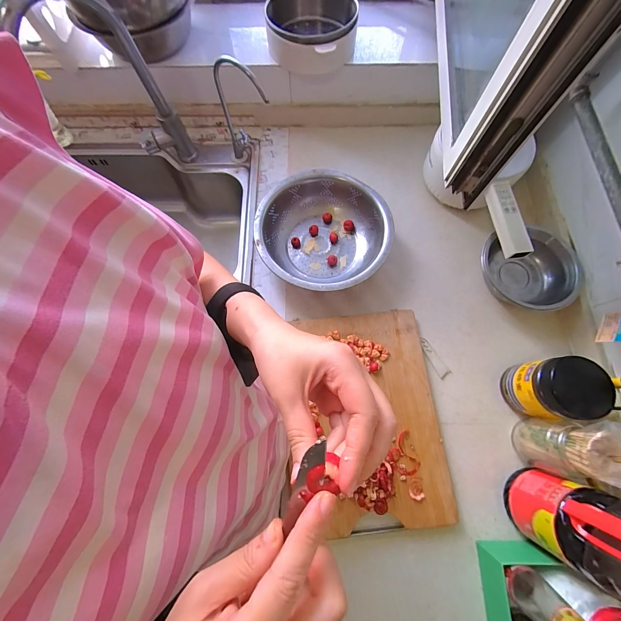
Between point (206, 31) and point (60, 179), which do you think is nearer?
point (60, 179)

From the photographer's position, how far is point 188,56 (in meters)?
0.619

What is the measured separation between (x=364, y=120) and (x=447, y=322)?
0.562 meters

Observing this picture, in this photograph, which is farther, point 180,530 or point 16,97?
point 180,530

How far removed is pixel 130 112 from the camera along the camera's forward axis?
2.312ft

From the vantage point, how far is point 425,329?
591 millimetres

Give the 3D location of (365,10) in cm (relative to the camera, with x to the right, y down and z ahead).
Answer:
(13.8, -75.5, 71.6)

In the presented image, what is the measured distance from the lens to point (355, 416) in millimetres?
169

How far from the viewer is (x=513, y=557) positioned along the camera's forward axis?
430 mm

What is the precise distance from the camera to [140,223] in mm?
219

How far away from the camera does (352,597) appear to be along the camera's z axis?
1.544ft

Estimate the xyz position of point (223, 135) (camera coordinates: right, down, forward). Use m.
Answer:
(-0.222, -0.446, 0.725)

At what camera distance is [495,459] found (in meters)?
0.525

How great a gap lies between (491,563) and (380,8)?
3.886 feet

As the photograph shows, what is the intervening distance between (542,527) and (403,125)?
87.1 centimetres

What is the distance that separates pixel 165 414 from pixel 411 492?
452 millimetres

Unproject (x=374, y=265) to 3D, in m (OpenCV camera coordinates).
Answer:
(0.121, -0.087, 0.542)

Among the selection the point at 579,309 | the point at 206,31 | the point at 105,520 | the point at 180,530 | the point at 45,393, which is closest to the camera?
the point at 45,393

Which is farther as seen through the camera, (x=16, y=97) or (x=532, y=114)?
(x=532, y=114)

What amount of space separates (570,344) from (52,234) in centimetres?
77.7

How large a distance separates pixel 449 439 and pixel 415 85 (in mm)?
791

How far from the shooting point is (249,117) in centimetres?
72.3

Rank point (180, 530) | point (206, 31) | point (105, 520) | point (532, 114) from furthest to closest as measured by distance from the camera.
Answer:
point (206, 31), point (532, 114), point (180, 530), point (105, 520)
